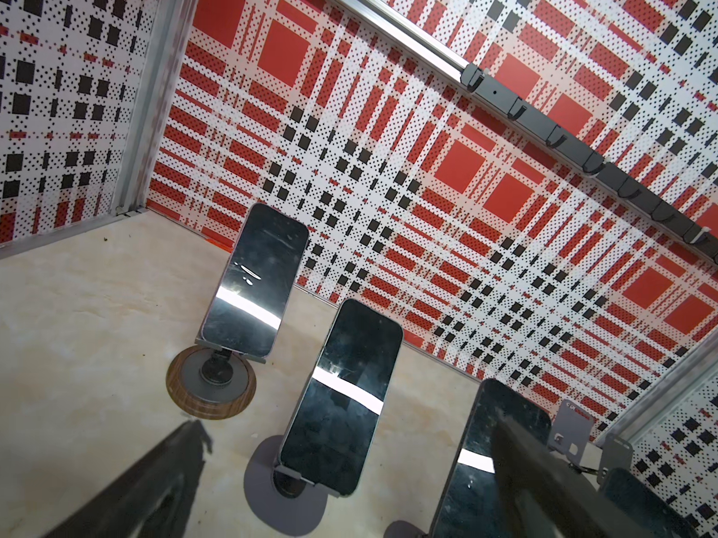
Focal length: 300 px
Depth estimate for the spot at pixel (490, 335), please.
723mm.
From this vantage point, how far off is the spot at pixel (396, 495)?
341mm.
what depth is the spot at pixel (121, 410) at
260mm.
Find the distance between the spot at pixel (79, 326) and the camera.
299mm.
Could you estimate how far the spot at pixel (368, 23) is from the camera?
485mm.
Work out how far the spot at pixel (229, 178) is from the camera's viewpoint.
577mm.
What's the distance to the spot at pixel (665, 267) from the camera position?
648mm.
